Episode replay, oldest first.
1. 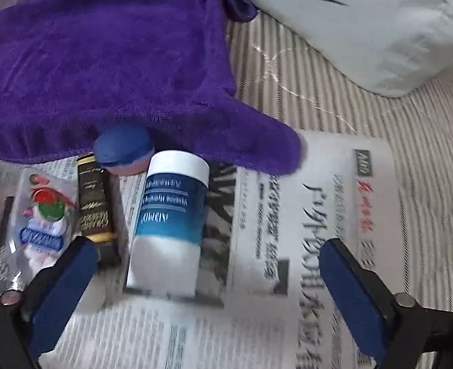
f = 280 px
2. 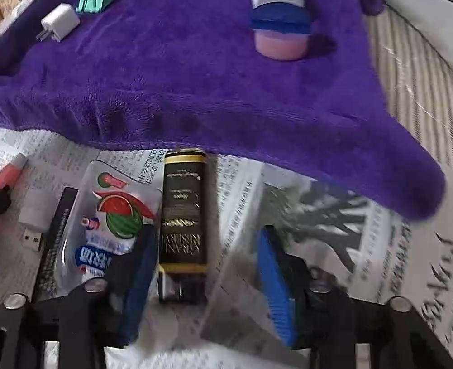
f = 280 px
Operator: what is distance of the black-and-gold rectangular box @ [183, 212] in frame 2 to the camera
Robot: 13.0 centimetres
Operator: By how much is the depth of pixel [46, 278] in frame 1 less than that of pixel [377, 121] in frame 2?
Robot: 2.9 centimetres
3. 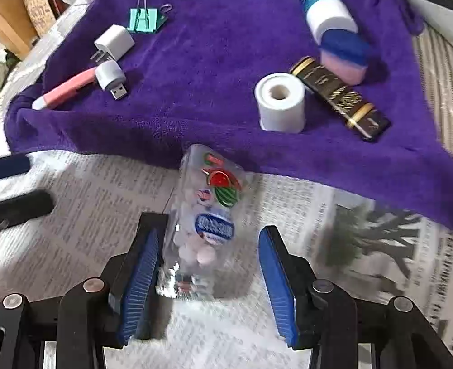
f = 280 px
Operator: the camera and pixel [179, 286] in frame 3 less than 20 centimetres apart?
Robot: yes
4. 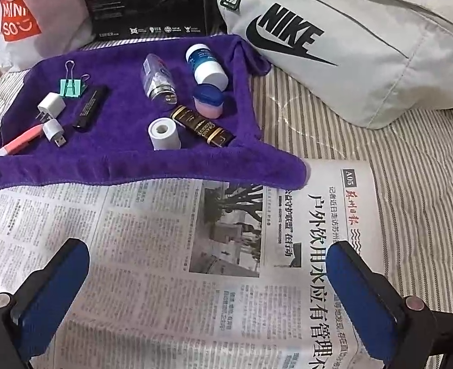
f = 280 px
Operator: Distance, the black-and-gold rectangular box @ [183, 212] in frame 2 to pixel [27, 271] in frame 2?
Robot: 10.8 centimetres
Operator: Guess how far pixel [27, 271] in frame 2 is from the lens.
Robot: 13.2 centimetres
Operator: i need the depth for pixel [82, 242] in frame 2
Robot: 10.3 centimetres
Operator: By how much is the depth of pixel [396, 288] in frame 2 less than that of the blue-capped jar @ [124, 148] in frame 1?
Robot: 3.6 centimetres
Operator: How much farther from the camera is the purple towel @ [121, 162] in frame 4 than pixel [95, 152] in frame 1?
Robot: 10.0 centimetres
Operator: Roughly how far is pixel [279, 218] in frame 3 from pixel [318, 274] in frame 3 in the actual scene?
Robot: 4.0 centimetres
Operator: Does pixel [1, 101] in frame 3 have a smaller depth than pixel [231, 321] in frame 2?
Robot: no
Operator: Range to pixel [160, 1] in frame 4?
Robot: 35.6 centimetres
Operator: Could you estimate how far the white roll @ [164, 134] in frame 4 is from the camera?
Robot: 26.2 centimetres
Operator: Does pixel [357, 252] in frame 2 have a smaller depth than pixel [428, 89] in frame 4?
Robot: yes
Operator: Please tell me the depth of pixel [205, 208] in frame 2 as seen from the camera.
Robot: 13.4 centimetres
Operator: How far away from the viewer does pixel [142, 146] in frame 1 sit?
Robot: 15.2 centimetres
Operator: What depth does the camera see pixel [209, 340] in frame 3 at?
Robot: 13.8 centimetres
